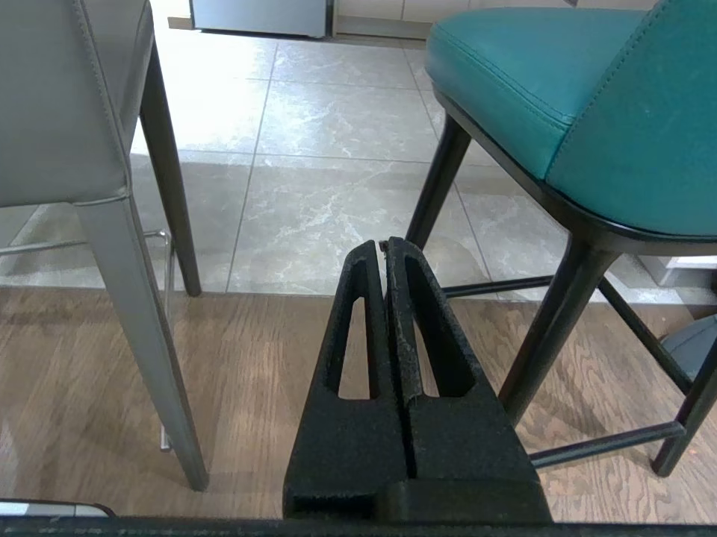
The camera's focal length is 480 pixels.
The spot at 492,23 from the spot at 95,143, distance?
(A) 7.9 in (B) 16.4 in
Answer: (B) 16.4 in
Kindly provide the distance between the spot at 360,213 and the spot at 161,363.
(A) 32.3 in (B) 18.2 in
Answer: (A) 32.3 in
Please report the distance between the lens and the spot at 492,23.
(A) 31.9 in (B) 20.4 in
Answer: (B) 20.4 in
